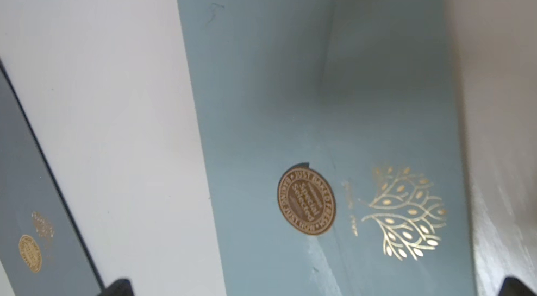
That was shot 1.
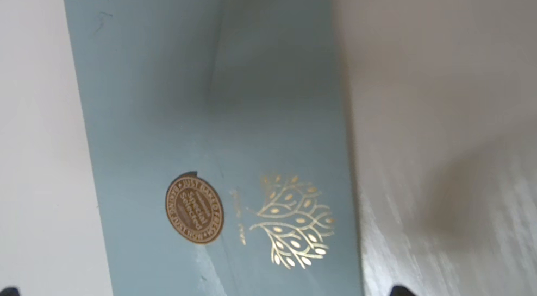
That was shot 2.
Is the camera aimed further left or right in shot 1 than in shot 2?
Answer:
left
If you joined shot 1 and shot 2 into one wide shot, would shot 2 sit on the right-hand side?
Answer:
yes
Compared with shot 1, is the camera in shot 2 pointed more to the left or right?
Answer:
right
